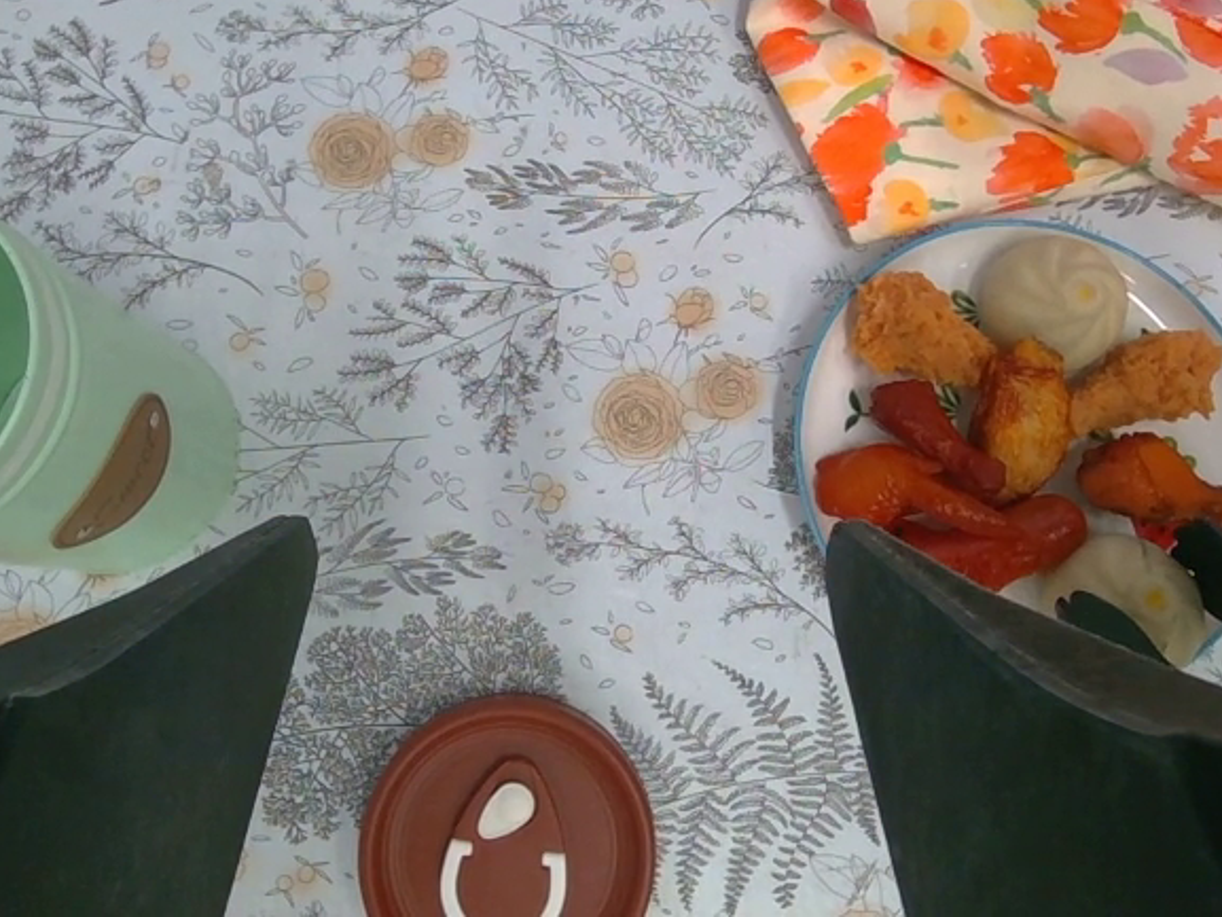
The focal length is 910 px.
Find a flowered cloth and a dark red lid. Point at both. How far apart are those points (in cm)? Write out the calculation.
Flowered cloth: pixel (1026, 49), depth ≈ 40.4 cm
Dark red lid: pixel (509, 822), depth ≈ 34.5 cm
Offset across the image ≈ 39.1 cm
Depth offset = 40.4 - 34.5 = 5.9 cm
Straight-line distance = √(offset across the image² + depth offset²) = √(39.1² + 5.9²) = 39.5 cm
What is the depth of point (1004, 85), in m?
0.41
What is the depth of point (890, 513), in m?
0.36
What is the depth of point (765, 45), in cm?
42.5
